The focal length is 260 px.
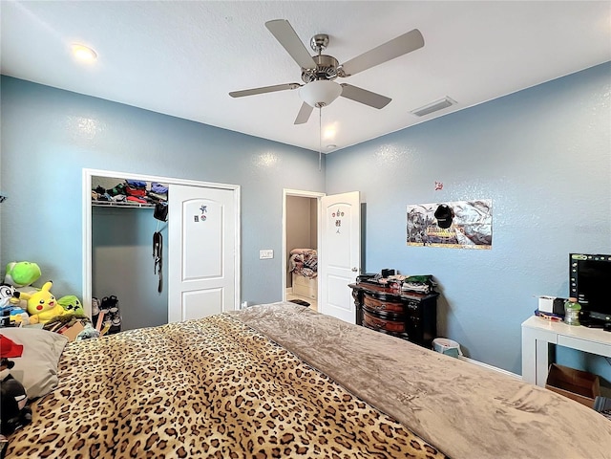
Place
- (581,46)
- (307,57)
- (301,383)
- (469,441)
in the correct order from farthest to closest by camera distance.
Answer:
(581,46) → (307,57) → (301,383) → (469,441)

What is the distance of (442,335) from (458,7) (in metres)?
3.04

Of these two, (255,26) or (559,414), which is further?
(255,26)

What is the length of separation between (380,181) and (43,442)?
3687mm

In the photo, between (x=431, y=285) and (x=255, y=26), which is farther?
(x=431, y=285)

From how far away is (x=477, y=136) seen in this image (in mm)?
2777

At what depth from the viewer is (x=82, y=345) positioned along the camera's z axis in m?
1.55

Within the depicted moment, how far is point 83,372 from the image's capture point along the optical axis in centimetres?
124

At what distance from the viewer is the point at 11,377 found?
0.99m

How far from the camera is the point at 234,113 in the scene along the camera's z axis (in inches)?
117

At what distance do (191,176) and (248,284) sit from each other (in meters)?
1.60

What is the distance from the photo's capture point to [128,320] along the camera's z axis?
3.56 metres

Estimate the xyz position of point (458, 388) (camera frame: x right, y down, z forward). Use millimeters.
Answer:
(662, 687, 1131)

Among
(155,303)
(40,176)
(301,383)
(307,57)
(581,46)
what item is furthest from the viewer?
(155,303)

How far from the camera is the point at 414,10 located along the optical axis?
1.60 meters

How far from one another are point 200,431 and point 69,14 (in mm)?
2418

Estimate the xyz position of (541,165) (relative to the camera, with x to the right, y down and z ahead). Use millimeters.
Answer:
(2147, -577, 2379)

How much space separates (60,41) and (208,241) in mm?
2189

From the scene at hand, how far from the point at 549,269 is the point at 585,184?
2.50 feet

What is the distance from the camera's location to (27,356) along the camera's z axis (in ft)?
3.72

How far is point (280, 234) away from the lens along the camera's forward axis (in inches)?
156

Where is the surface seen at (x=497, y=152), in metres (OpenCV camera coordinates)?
(1.94, -0.78, 2.64)

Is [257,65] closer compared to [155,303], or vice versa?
[257,65]
